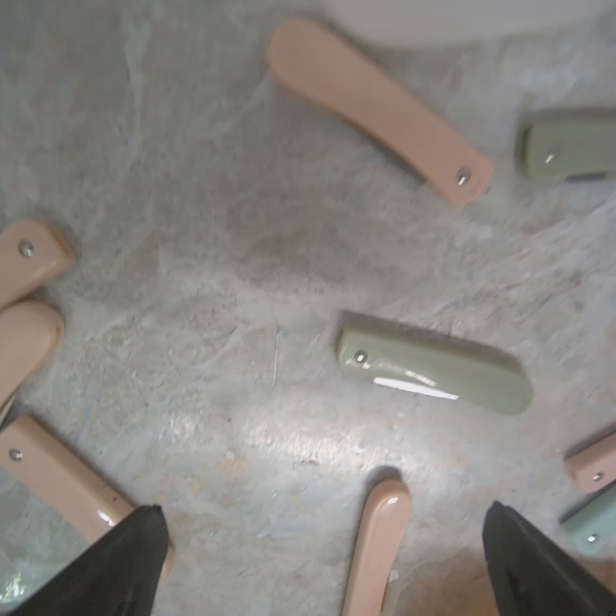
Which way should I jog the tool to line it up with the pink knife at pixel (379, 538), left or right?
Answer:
Hmm, right.
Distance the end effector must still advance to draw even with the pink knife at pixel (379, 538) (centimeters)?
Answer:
That'd be 4.6 centimeters.
